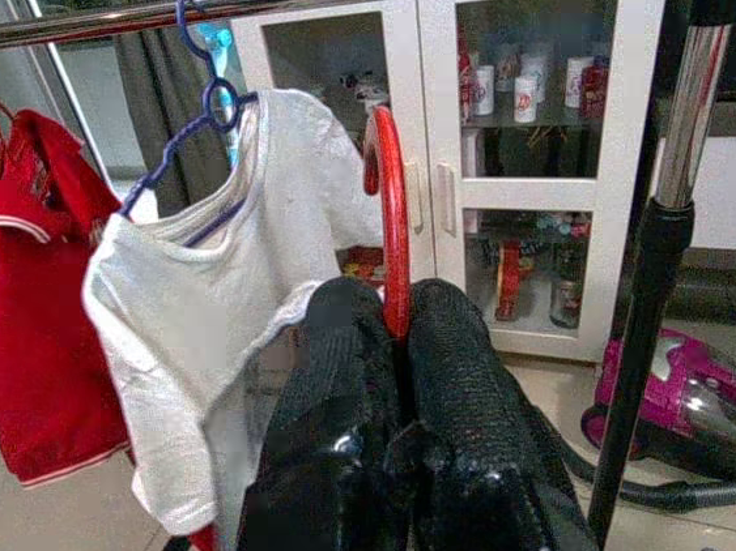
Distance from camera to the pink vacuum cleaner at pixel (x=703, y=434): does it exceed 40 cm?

Yes.

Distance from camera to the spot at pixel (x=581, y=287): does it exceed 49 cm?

Yes.

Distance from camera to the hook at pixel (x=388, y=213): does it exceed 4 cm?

Yes.

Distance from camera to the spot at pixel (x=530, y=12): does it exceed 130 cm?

No.

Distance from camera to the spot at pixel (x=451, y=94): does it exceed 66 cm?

Yes.

